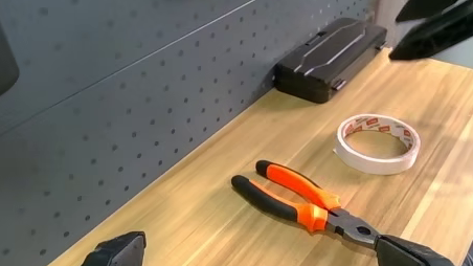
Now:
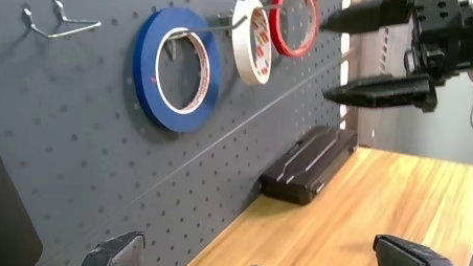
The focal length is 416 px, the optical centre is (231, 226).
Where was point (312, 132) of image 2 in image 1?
[336, 24]
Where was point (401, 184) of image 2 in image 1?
[430, 91]
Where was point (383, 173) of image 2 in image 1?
[411, 77]
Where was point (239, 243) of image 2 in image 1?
[246, 137]
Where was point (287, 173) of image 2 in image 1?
[305, 65]
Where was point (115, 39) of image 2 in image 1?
out of view
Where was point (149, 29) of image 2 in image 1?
out of view
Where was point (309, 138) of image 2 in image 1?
[332, 30]
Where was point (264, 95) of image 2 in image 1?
out of view
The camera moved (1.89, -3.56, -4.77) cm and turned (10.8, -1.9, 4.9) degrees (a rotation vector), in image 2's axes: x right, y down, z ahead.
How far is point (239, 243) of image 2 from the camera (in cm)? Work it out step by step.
Match in image 1: (246, 137)
Lens distortion: small
Without the rotation = (246, 137) rotated by (-10.8, 1.9, -4.9) degrees = (255, 215)
Parallax in y = 215 - 243 = -28 px
Pixels from centre = 215 - 226 = -11 px
Depth = (focal length * move down - pixels from centre * move ahead) / parallax = (416 * (-3.56) - (-11) * (-4.77)) / (-28) = (-1480.96 - 52.47) / (-28) = -1533.43 / (-28) = 54.8 cm
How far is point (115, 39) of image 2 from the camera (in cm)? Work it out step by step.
Match in image 1: out of view, so can't triangulate
Depth by eye ~ 35.2 cm
